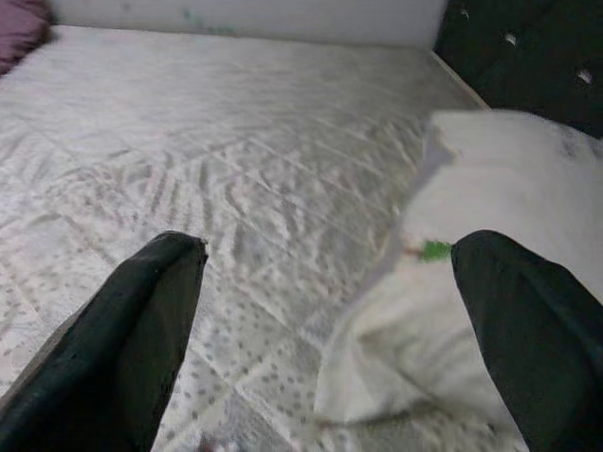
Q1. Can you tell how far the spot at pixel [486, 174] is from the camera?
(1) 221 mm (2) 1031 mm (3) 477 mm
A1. 3

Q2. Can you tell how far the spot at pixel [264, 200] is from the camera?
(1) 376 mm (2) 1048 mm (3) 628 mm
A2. 3

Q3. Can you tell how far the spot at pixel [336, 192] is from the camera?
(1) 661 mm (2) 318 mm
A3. 1

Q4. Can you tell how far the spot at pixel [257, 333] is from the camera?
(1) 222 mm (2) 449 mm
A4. 2

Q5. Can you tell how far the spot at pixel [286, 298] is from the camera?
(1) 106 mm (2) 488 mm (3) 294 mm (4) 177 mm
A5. 2

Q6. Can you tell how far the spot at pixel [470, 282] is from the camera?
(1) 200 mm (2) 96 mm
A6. 2

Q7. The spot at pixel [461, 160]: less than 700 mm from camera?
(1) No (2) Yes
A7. 2

